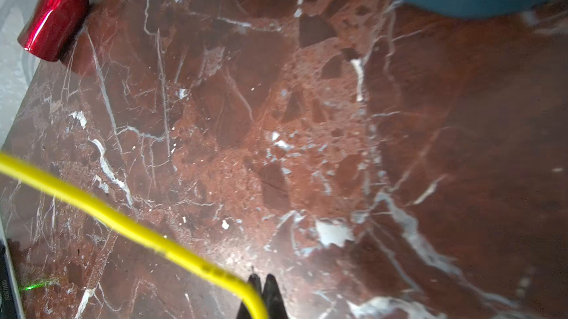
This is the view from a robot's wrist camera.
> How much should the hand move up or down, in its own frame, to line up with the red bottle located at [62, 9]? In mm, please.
122 up
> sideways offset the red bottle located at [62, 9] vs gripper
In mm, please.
273 to the left
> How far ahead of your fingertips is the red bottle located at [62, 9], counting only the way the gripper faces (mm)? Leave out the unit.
310
